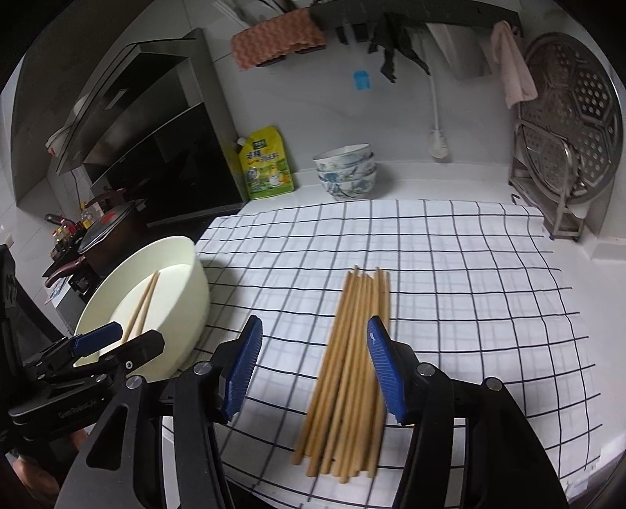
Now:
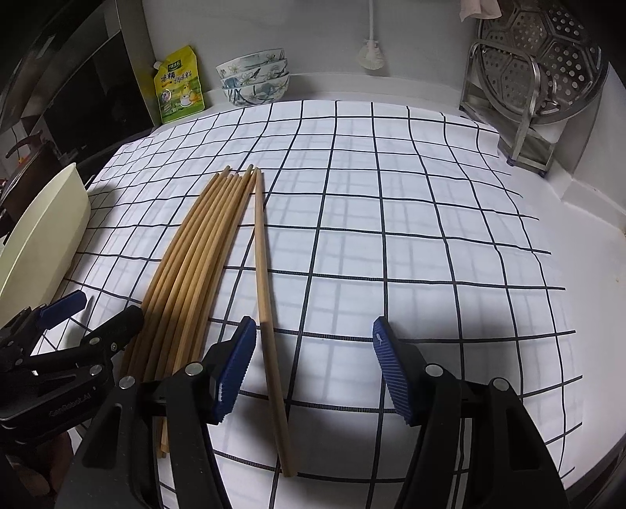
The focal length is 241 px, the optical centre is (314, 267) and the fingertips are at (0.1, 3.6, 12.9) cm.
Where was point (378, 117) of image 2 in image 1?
[457, 215]
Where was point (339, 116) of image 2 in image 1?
[428, 215]
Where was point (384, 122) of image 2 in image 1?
[462, 220]
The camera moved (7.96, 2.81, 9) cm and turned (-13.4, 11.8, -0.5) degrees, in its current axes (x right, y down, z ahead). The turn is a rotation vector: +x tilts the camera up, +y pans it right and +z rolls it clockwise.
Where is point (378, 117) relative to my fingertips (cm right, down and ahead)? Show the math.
Same point in image 1: (457, 215)
Lens distortion: too large to triangulate
Estimated depth ≈ 25.2 cm
Right of the camera ≈ 8.0 cm
Down from the camera ≈ -18.7 cm
From the fingertips = (right, down, depth) − fingertips = (8.0, -18.7, 25.2) − (0.1, 3.6, 12.9) = (7.9, -22.3, 12.3) cm
Between the fingers? no
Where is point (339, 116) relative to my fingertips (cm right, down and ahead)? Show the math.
Same point in image 1: (428, 215)
Lens distortion: too large to triangulate
Estimated depth ≈ 26.3 cm
Right of the camera ≈ 3.2 cm
Down from the camera ≈ -19.3 cm
From the fingertips = (right, down, depth) − fingertips = (3.2, -19.3, 26.3) − (0.1, 3.6, 12.9) = (3.1, -22.9, 13.4) cm
Between the fingers? no
